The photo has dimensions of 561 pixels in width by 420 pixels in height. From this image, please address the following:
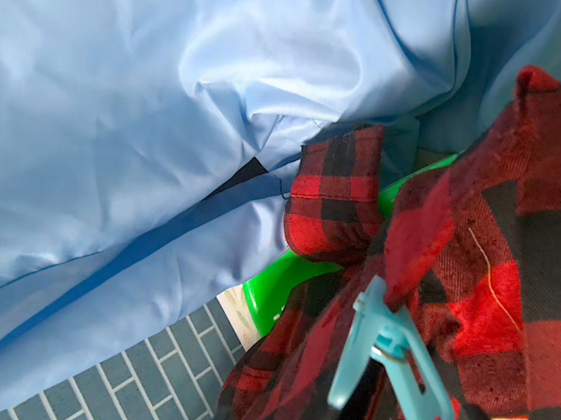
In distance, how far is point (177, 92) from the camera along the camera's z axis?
268 millimetres

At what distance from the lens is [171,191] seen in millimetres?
264

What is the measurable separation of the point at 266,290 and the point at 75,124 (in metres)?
0.225

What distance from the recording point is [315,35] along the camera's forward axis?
23.6 cm

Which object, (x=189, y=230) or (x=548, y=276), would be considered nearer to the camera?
(x=548, y=276)

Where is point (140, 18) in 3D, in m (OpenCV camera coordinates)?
(-0.076, -0.100, 0.227)

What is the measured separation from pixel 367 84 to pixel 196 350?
2.191ft

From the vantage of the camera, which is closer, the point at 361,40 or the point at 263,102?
the point at 361,40

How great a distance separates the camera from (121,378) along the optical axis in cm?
72.5

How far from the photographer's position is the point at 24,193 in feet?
0.749

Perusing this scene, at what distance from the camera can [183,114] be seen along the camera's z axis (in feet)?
0.887

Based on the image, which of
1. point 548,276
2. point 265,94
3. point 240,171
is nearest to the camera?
point 548,276

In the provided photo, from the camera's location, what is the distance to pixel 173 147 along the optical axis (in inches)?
10.45

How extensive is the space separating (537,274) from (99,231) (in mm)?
228

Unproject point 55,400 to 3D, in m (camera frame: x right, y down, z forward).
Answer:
(-0.348, 0.281, 0.680)

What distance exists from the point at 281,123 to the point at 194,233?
0.098m

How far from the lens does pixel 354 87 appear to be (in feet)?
0.807

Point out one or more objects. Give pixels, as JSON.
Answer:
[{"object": "teal clothespin", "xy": [403, 351]}]
